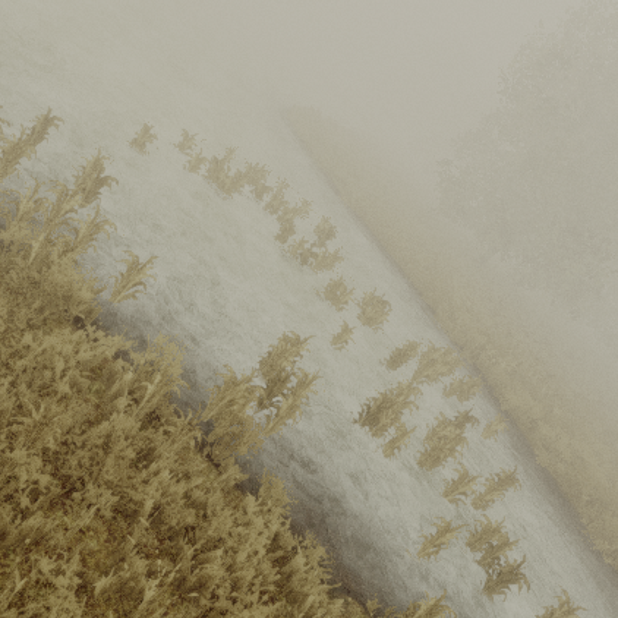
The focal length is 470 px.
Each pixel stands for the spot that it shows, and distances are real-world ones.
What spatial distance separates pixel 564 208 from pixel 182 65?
67.8ft

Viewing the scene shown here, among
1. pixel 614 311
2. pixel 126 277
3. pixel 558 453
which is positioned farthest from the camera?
pixel 614 311

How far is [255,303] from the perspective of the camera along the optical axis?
8478 mm

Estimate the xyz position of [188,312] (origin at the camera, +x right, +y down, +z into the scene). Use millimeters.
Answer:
(-1714, 13, 6835)

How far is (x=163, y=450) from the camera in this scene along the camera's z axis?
173 inches

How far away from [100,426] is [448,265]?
18942 millimetres

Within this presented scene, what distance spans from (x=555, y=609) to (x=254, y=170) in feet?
34.8

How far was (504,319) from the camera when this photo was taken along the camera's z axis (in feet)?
63.6

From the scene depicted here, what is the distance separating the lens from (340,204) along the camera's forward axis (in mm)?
17629

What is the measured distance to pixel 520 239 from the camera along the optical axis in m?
29.3

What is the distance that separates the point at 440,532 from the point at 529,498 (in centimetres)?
502

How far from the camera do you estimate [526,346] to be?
1857 centimetres

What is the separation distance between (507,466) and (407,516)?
4618 mm

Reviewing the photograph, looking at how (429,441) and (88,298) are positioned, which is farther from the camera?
(429,441)

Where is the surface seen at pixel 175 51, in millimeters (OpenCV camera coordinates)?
(-5484, -10628, 18580)

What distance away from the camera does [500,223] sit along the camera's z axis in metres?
26.1

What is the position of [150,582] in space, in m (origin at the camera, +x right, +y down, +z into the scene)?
(-1.11, 1.90, 3.58)

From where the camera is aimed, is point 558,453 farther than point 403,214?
No

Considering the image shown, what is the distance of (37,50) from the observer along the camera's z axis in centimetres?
1007

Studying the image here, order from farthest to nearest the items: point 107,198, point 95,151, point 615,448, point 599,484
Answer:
1. point 615,448
2. point 599,484
3. point 95,151
4. point 107,198

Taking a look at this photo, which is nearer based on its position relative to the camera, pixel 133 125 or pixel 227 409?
pixel 227 409

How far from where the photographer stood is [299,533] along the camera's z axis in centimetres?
525
